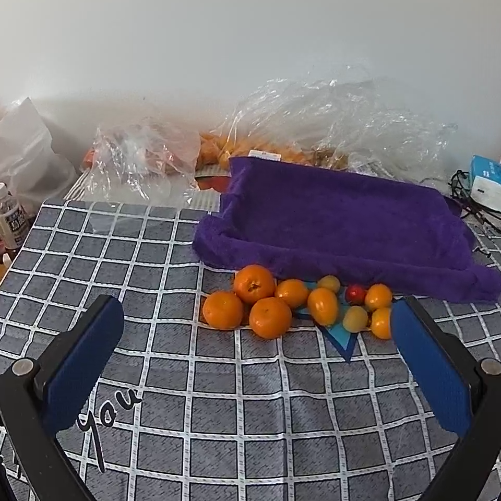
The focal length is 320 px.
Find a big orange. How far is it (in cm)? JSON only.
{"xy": [269, 318], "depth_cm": 28.1}
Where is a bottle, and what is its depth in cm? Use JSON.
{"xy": [8, 217], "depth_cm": 41.4}
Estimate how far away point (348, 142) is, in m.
0.560
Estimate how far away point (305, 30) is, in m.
0.524
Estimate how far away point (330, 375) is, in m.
0.256
